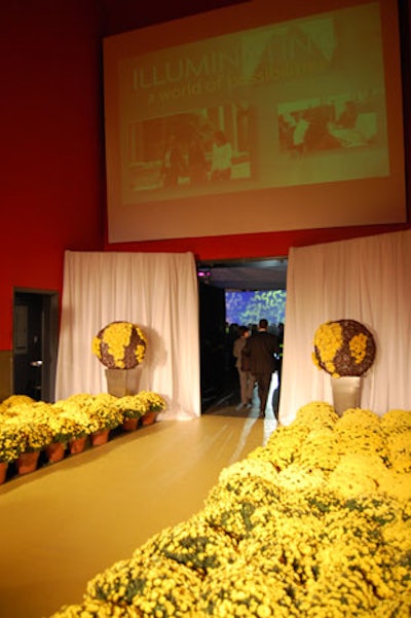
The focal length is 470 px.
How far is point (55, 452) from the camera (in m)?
4.805
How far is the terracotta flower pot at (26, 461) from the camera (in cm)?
446.1
